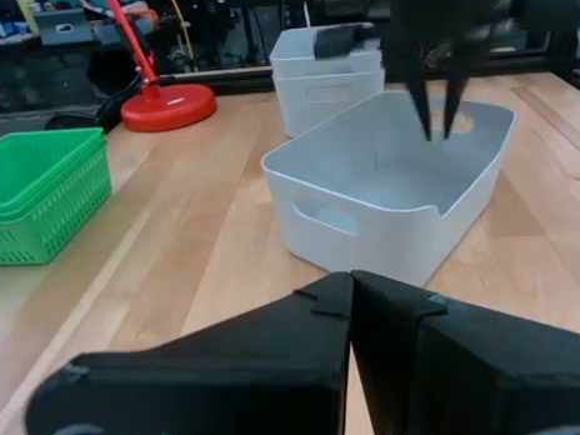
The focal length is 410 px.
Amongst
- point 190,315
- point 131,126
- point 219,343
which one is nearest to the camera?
point 219,343

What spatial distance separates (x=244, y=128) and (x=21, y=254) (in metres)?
0.332

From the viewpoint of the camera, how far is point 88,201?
424 mm

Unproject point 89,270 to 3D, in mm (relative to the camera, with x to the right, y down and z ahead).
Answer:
(-176, 47, 366)

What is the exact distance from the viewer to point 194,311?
1.023 feet

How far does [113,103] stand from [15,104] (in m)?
2.862

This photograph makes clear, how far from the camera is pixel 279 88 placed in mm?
499

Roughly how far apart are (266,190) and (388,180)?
0.430 ft

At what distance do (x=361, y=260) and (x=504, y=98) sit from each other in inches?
18.26

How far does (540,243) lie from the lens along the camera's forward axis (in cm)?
33.1

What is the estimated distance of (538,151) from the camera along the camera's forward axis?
0.455m

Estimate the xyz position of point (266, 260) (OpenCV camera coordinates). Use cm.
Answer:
(-2.0, 3.7, 35.3)

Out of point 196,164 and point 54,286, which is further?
point 196,164

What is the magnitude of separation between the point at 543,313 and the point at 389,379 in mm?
258

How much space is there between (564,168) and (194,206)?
0.402 m

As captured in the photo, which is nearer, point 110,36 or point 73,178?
point 73,178

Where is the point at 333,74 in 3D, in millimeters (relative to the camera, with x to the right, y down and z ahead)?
(52, -171, 483)

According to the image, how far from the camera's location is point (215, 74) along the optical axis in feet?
2.520

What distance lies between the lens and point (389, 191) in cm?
40.8

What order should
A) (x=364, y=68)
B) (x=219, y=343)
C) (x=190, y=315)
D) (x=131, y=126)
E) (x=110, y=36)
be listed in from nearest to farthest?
(x=219, y=343) → (x=190, y=315) → (x=364, y=68) → (x=131, y=126) → (x=110, y=36)

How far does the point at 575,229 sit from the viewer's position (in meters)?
0.338

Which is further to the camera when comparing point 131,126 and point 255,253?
point 131,126

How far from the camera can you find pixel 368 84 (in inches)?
18.69
